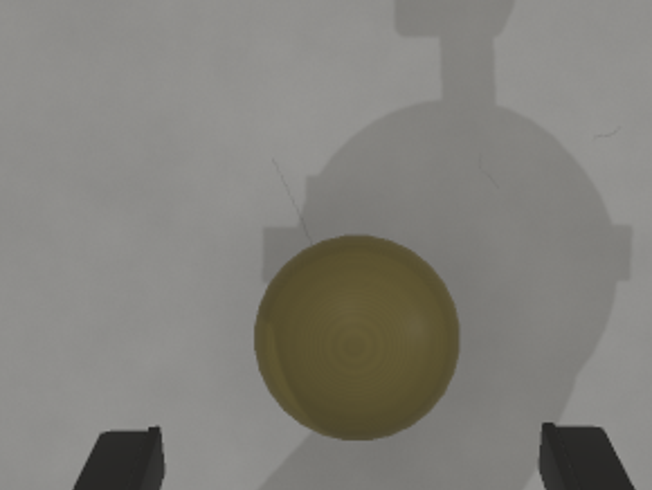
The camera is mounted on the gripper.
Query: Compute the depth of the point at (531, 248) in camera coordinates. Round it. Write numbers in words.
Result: thirty-two centimetres
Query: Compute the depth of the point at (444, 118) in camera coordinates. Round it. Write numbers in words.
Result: thirty-three centimetres
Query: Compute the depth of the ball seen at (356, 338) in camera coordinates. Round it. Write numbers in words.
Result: twenty-six centimetres
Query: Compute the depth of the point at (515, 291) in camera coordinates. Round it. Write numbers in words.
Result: thirty-two centimetres
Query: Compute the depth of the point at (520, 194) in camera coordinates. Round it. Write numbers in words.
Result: thirty-two centimetres
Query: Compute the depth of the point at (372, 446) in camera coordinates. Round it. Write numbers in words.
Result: thirty-two centimetres
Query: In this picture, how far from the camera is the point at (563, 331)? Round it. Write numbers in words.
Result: thirty-two centimetres
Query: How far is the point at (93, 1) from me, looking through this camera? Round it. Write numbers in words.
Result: thirty-three centimetres
